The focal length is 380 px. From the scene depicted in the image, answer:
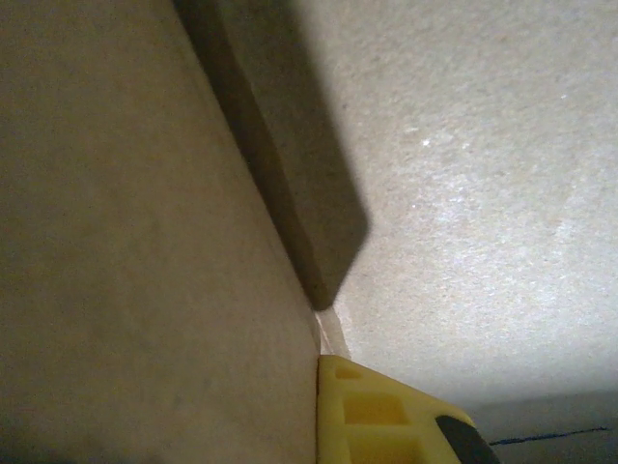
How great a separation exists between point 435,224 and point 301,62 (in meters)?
0.05

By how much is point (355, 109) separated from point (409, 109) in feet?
0.03

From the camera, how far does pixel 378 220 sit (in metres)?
0.09

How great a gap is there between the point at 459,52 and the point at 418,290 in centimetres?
6.5

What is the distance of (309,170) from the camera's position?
0.262ft

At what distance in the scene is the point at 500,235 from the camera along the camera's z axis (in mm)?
96

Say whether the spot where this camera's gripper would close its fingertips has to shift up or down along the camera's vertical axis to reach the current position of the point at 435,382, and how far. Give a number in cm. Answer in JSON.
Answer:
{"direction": "down", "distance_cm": 2.6}

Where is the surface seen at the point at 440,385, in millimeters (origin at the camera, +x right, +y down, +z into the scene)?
(55, 63, 158)

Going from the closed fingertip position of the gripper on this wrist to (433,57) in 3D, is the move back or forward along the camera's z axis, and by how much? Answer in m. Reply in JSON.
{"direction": "back", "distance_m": 0.029}

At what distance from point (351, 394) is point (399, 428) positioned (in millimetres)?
13

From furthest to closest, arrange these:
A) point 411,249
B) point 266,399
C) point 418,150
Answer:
point 411,249 > point 418,150 > point 266,399

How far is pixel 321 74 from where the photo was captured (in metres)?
0.07

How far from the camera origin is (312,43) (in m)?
0.06

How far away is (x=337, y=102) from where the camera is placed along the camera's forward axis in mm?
69

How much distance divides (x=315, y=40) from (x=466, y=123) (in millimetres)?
33

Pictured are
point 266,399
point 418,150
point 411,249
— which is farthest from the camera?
point 411,249

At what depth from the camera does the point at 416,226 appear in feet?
0.30

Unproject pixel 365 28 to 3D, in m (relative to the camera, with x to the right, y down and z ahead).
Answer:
(0.009, -0.034, 0.061)

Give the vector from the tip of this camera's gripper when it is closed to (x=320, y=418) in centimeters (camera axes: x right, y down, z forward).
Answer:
(0.0, -0.4, -3.0)

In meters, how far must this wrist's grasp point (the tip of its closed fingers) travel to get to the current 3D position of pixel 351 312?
0.03

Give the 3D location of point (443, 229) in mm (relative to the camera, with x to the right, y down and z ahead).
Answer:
(33, -2, 93)

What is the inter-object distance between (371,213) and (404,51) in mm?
36

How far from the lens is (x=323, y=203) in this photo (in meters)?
0.09

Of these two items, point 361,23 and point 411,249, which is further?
point 411,249

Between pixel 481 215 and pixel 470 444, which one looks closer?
pixel 470 444

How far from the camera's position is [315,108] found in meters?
0.07

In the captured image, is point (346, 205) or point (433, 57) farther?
point (346, 205)
